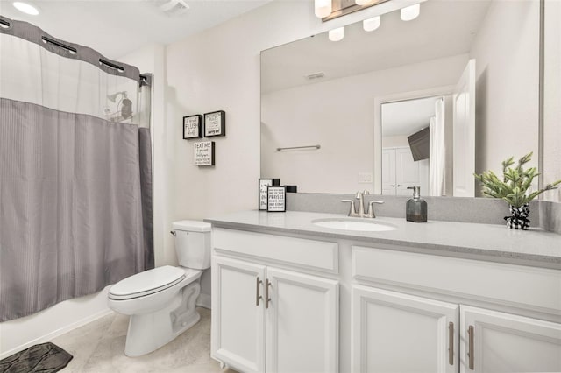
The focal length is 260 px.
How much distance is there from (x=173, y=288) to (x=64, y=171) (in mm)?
1100

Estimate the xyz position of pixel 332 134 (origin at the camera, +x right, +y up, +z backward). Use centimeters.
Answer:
(33, 33, -162)

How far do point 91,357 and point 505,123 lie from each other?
8.48 feet

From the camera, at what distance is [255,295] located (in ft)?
4.07

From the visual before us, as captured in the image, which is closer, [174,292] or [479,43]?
[479,43]

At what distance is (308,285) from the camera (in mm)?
1099

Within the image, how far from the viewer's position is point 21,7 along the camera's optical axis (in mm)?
1802

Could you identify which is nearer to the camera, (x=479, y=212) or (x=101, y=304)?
(x=479, y=212)

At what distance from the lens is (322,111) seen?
1649 mm

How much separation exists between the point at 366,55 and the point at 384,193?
0.83m

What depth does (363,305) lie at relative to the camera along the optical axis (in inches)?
38.9

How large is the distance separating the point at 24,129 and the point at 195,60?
1284mm

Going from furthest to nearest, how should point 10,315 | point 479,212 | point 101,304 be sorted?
point 101,304 → point 10,315 → point 479,212

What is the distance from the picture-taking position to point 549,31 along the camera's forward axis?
3.38 feet

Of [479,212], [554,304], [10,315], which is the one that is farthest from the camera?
[10,315]

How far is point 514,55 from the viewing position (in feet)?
3.77

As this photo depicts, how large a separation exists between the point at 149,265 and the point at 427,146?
7.70 ft

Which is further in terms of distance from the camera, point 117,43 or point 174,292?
point 117,43

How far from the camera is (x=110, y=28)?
2.10 meters

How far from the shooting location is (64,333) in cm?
177

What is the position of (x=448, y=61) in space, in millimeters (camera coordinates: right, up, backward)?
(870, 648, -1323)

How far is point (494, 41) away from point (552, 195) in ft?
2.45

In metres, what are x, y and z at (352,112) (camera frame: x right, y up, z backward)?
(0.44, 0.45, -1.56)
